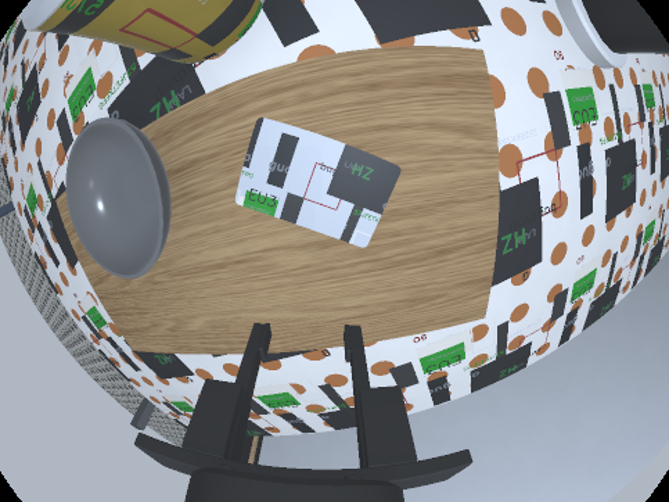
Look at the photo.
What distance separates the point at 240,147 from the camera in metres? Roughly is fine. Reply in plain English.
Answer: From where the picture was taken, the point at 240,147 is about 0.13 m away.
Measure how far the card at 315,182 and the bowl at 118,197 are from each other. Answer in metres. Roughly is fine. Reply in plain English.
Answer: The vector from the card at 315,182 to the bowl at 118,197 has a length of 0.15 m.
Give me the depth of the card at 315,182. Answer in metres. Roughly is fine. Reply in plain English.
Answer: The distance from the camera to the card at 315,182 comes out to 0.13 m.
The point at 182,411 nearer to the lens than the point at 268,287? Write 1 for yes and 0 for no.
Answer: 0
